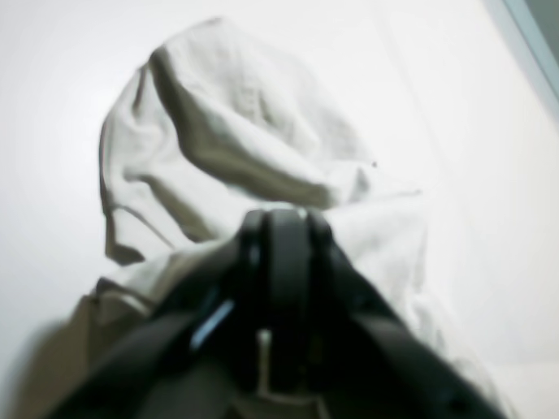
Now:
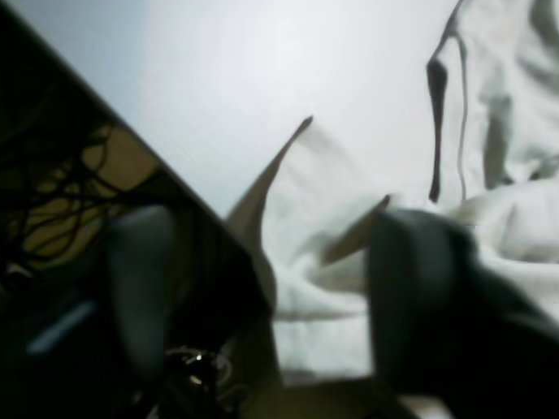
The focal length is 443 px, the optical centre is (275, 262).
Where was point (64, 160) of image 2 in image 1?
out of view
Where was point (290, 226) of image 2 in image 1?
out of view
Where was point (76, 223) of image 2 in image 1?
out of view
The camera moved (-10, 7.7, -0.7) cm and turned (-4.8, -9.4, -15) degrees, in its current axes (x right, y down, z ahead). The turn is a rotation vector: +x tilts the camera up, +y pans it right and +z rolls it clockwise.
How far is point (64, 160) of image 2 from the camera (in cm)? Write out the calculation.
Same point in image 1: out of view, so can't triangulate
Depth ≈ 80.7 cm
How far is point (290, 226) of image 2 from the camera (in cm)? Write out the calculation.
Same point in image 1: out of view, so can't triangulate
Depth ≈ 20.9 cm
